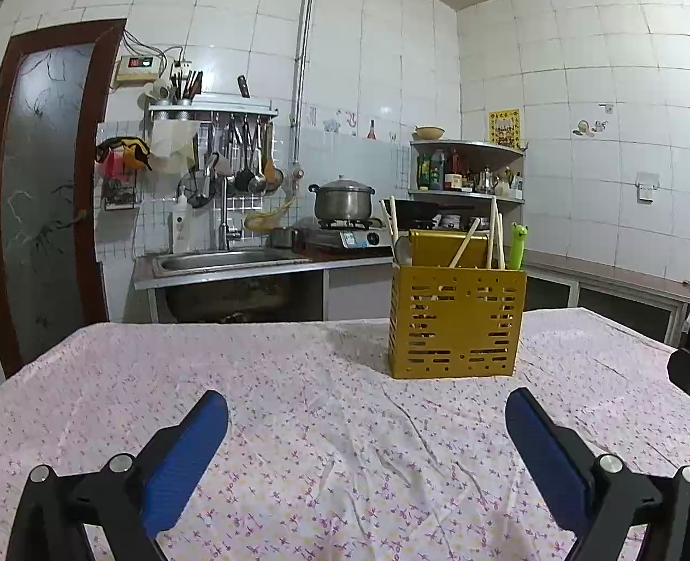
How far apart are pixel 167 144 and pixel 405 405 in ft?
4.13

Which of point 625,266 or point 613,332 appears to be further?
point 625,266

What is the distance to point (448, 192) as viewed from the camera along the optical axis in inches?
75.07

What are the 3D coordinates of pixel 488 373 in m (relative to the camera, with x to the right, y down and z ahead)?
(0.171, 0.111, 0.368)

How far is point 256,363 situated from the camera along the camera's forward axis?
15.45 inches

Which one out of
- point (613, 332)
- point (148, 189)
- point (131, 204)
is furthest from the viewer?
point (148, 189)

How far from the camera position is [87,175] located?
106.8 centimetres

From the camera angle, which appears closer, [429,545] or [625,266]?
[429,545]

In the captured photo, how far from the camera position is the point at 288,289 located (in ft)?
3.86

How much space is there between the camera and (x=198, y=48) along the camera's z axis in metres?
1.19

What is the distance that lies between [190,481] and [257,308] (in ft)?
3.46

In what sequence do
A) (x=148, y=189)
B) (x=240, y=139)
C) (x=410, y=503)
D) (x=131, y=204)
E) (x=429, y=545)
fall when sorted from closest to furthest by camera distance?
(x=429, y=545)
(x=410, y=503)
(x=131, y=204)
(x=148, y=189)
(x=240, y=139)

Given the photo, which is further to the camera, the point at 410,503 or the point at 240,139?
the point at 240,139

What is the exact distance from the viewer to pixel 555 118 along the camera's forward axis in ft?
5.34

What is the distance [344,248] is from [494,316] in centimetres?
91.0

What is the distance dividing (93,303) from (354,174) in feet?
4.86

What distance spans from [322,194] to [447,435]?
4.042 feet

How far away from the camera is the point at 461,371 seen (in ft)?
1.21

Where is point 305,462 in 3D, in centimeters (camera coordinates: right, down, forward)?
(-3.2, 13.9, 23.1)

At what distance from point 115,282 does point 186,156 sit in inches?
24.26

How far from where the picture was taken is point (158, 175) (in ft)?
4.11

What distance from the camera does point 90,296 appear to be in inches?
45.86

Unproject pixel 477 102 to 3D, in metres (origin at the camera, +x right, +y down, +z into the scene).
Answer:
(0.944, -1.316, 2.087)
